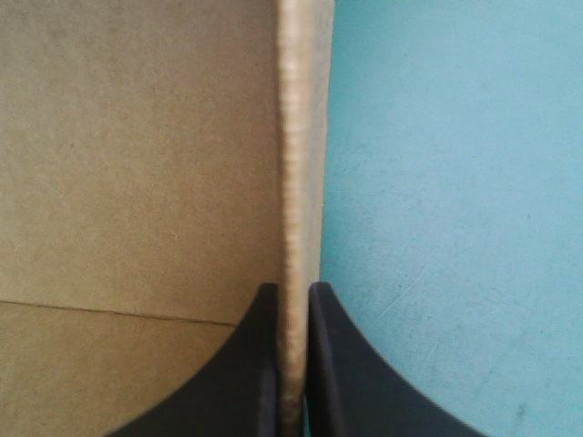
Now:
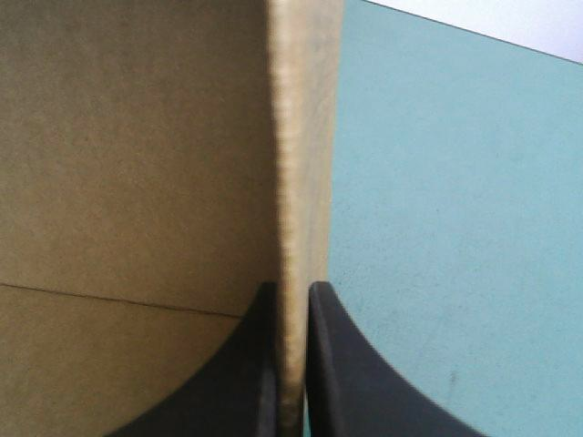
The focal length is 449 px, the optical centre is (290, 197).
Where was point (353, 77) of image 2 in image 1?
[444, 52]
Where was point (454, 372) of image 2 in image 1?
[523, 405]
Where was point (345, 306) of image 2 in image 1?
[402, 311]
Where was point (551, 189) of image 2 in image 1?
out of view
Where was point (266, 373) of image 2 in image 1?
on the gripper
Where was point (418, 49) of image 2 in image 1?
[529, 21]
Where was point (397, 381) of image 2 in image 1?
on the gripper
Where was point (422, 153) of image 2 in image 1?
[517, 146]
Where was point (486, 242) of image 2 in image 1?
out of view
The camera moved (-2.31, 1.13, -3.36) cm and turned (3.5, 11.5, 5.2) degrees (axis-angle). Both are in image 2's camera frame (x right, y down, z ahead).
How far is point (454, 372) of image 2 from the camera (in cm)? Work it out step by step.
In image 1: (523, 405)
Lens distortion: small
With the camera's turn undone = (523, 405) rotated by (-3.5, -11.5, -5.2) degrees = (440, 403)
Shift in y = 403 − 372 = 31 px
Pixels from centre = 403 − 197 = 206 px
Depth = (focal length × move down − pixels from centre × move ahead) ÷ shift = (449 × 1.13 − 206 × (-3.36)) ÷ 31 = (507.37 − (-692.16)) ÷ 31 = 1199.53 ÷ 31 = 38.7 cm
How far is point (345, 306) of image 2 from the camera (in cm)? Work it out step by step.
In image 1: (402, 311)
Lens distortion: small
With the camera's turn undone = (402, 311) rotated by (-3.5, -11.5, -5.2) degrees = (322, 330)
Shift in y = 330 − 306 = 24 px
Pixels from centre = 330 − 197 = 133 px
Depth = (focal length × move down − pixels from centre × move ahead) ÷ shift = (449 × 1.13 − 133 × (-3.36)) ÷ 24 = (507.37 − (-446.88)) ÷ 24 = 954.25 ÷ 24 = 39.8 cm
